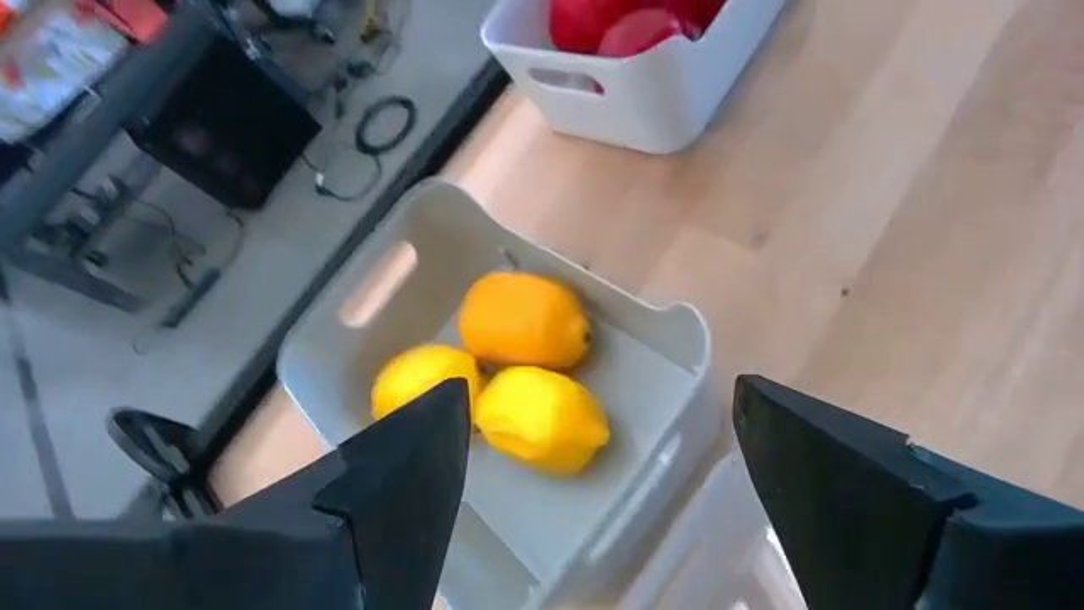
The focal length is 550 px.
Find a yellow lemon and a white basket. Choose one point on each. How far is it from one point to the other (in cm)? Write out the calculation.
Yellow lemon: pixel (539, 415), depth ≈ 25.3 cm
White basket: pixel (649, 112), depth ≈ 31.2 cm
Offset across the image ≈ 17.3 cm
Depth offset = 31.2 - 25.3 = 5.9 cm
Distance = √(offset across the image² + depth offset²) = √(17.3² + 5.9²) = 18.3 cm
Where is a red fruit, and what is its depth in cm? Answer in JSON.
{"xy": [619, 41], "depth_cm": 31.2}
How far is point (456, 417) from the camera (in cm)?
9.8
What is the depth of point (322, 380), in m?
0.303
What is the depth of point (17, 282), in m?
3.197
